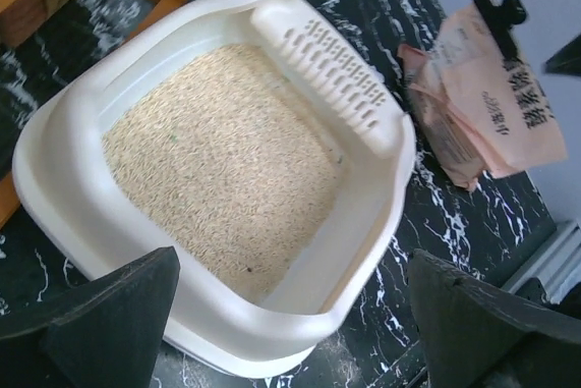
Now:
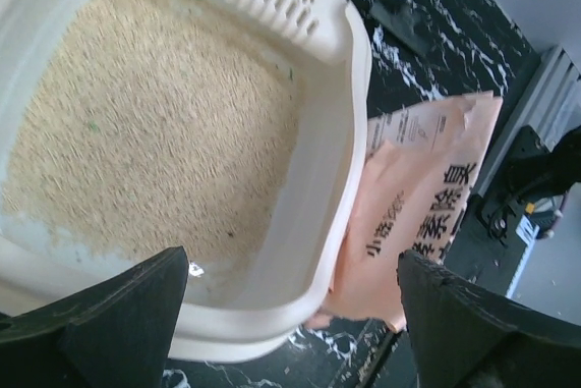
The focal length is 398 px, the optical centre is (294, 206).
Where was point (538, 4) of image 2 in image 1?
[560, 181]
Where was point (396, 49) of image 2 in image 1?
[431, 173]
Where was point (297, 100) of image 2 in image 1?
[340, 182]
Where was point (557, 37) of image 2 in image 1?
[574, 214]
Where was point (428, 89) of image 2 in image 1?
[452, 214]
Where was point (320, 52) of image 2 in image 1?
[373, 144]
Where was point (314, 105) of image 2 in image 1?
[354, 189]
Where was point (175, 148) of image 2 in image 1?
[231, 179]
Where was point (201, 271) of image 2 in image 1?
hidden
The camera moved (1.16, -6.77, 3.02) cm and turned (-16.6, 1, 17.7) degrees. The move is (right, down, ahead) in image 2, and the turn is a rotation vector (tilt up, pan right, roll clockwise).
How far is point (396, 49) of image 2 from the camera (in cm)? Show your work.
Same point in image 1: (431, 173)
Lens distortion: small
Without the rotation = (431, 173) rotated by (16.6, -1, -17.7) degrees = (398, 9)
Parallax in y = 9 - 49 = -40 px
Pixels from centre = 9 - 206 = -197 px
Depth = (focal length * move down - pixels from centre * move ahead) / parallax = (398 * (-6.77) - (-197) * 3.02) / (-40) = (-2694.46 - (-594.94)) / (-40) = -2099.52 / (-40) = 52.5 cm
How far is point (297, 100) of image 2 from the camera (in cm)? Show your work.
Same point in image 1: (340, 182)
Lens distortion: small
Without the rotation = (340, 182) rotated by (16.6, -1, -17.7) degrees = (307, 50)
Parallax in y = 50 - 100 = -50 px
Pixels from centre = 50 - 206 = -156 px
Depth = (focal length * move down - pixels from centre * move ahead) / parallax = (398 * (-6.77) - (-156) * 3.02) / (-50) = (-2694.46 - (-471.12)) / (-50) = -2223.34 / (-50) = 44.5 cm
